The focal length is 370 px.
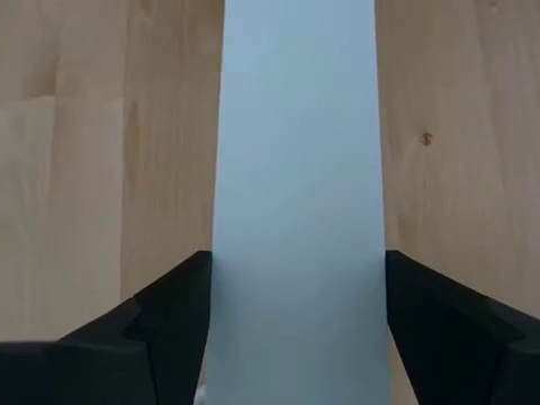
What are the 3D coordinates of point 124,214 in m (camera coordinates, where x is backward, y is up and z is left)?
(-0.185, -0.006, 0.074)

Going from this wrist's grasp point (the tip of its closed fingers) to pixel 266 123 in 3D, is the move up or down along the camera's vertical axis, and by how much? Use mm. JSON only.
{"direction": "up", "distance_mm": 44}

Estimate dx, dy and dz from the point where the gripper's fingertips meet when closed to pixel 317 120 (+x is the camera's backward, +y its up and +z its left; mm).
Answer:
(-6, 44, -6)

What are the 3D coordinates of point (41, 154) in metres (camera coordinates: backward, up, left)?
(-0.202, 0.027, 0.129)

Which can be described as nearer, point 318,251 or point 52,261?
point 318,251

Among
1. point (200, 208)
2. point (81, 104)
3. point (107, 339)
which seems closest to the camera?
point (107, 339)

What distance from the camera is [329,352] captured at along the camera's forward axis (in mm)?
104

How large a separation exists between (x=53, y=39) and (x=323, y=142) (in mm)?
193

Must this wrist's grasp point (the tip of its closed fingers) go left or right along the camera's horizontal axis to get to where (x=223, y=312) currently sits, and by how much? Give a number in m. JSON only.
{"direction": "left", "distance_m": 0.022}

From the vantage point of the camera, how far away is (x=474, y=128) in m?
0.159

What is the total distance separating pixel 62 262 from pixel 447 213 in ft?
0.617

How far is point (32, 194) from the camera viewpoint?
19.8 cm

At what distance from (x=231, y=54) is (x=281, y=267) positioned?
2.80 inches

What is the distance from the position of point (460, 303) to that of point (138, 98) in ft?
0.593

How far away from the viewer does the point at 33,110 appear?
20.8cm

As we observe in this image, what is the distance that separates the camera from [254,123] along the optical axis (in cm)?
11.7

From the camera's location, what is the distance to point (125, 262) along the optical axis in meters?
0.180

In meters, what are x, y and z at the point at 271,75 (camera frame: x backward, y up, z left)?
(-0.119, 0.041, 0.000)

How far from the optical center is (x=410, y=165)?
16.1 centimetres

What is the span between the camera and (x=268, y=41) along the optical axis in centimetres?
12.1

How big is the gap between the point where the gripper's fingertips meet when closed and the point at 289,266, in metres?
0.003

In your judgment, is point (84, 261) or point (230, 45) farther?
point (84, 261)

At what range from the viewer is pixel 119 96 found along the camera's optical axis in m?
0.198

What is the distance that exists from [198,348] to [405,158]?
0.397 feet

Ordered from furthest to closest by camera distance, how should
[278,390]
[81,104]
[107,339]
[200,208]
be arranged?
[81,104], [200,208], [278,390], [107,339]

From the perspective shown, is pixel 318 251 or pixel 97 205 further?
pixel 97 205

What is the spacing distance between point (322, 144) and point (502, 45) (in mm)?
111
